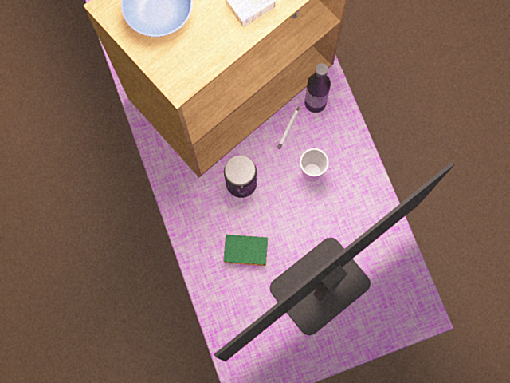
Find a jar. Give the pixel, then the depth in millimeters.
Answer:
(241, 176), 1896 millimeters

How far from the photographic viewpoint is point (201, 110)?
5.885ft

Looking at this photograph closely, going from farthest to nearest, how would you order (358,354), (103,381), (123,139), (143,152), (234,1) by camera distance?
(123,139)
(103,381)
(143,152)
(358,354)
(234,1)

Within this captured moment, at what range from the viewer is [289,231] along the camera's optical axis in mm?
2000

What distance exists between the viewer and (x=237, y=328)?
6.372 feet

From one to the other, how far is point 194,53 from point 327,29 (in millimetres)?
431

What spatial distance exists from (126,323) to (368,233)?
1.492 m

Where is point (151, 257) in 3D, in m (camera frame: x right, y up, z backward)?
(-0.383, -0.242, -2.831)

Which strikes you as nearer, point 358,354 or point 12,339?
point 358,354

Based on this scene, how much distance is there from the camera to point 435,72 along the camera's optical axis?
299.2 centimetres

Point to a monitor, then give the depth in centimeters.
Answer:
(339,298), 194.8 centimeters

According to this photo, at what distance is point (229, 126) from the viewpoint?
206.0 centimetres

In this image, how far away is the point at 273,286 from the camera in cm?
195.6

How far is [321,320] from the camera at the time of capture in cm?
193.5

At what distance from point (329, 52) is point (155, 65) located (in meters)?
0.652

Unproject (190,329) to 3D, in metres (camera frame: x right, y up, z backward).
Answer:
(-0.231, -0.498, -2.766)

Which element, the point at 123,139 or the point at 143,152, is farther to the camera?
the point at 123,139

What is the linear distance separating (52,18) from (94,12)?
1602 millimetres

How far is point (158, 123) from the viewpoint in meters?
1.930
